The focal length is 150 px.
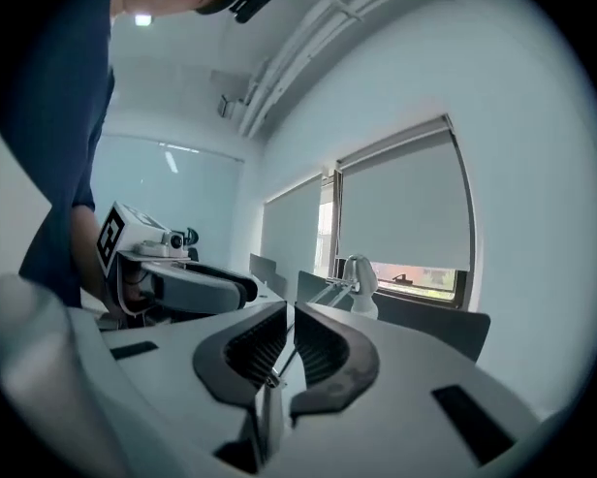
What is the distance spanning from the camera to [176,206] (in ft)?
4.987

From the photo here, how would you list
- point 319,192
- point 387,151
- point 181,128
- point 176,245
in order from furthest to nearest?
point 181,128 → point 319,192 → point 387,151 → point 176,245

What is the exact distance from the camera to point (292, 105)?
4.873 ft

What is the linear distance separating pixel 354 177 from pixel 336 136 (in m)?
0.303

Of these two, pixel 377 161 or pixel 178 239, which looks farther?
pixel 377 161

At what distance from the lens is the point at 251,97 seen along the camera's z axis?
143.6 cm

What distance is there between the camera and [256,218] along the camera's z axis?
6.858 feet

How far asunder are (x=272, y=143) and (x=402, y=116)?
179.6 centimetres

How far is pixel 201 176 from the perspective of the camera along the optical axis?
166.1cm

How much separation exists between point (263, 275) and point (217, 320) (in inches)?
53.18

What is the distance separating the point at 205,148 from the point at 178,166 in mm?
457

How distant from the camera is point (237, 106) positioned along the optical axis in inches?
60.57

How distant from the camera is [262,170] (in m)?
2.032

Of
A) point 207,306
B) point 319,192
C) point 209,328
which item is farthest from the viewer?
point 319,192

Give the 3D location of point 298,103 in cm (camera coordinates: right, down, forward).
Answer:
(1.5, -159.2, 132.5)

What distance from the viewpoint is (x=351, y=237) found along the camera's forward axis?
866 millimetres

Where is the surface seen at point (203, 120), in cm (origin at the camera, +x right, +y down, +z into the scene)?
(-143.5, -176.6, 155.9)

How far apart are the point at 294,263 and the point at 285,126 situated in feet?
5.416

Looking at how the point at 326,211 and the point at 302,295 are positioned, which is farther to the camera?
the point at 326,211

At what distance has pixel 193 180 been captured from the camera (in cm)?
160.9

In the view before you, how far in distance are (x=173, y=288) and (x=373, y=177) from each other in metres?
0.939

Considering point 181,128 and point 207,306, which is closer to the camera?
point 207,306

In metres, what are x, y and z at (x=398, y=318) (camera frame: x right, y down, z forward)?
(0.304, 0.244, 0.368)
